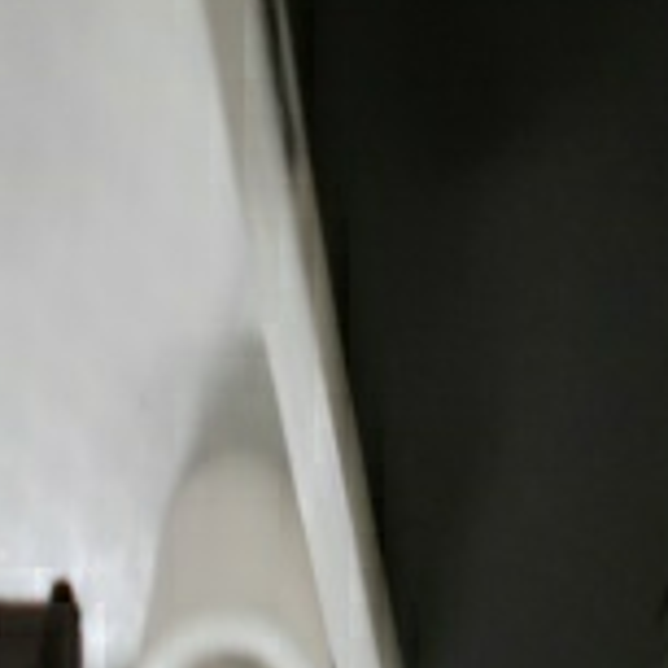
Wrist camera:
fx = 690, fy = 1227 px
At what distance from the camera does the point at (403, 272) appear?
About 11.6 centimetres.
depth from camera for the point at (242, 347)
11.7 centimetres.
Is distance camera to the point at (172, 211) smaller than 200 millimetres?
yes
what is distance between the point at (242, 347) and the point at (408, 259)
Around 2.9 centimetres.
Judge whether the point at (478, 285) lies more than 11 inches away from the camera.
no
